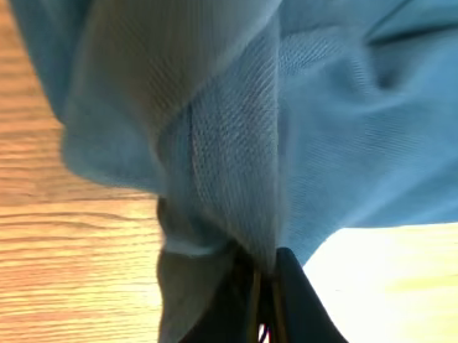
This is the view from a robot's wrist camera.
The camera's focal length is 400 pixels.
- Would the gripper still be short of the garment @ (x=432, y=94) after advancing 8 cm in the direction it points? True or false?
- True.
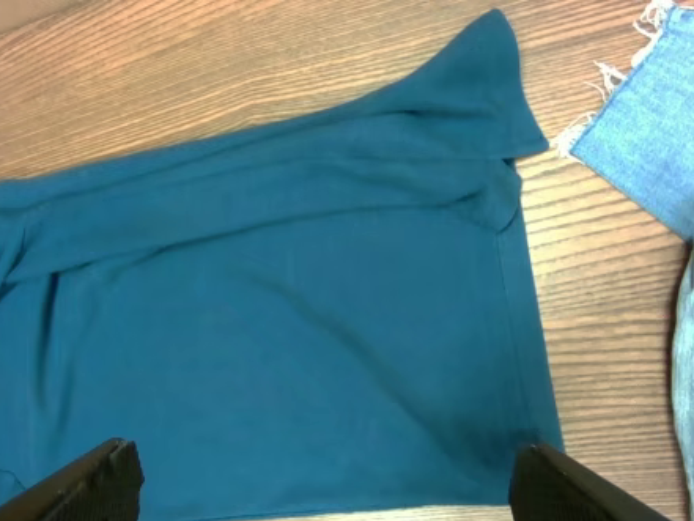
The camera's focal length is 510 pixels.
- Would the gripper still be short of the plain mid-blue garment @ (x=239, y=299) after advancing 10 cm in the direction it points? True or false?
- True.
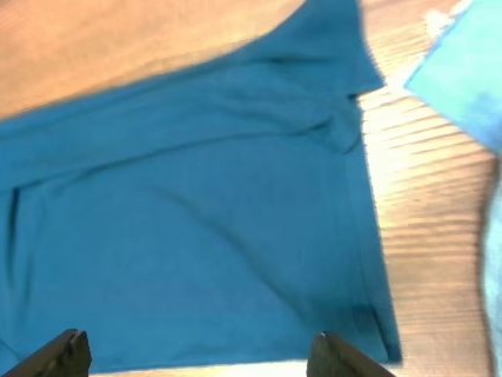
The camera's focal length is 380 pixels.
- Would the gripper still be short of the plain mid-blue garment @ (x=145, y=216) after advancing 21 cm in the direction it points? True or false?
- True.
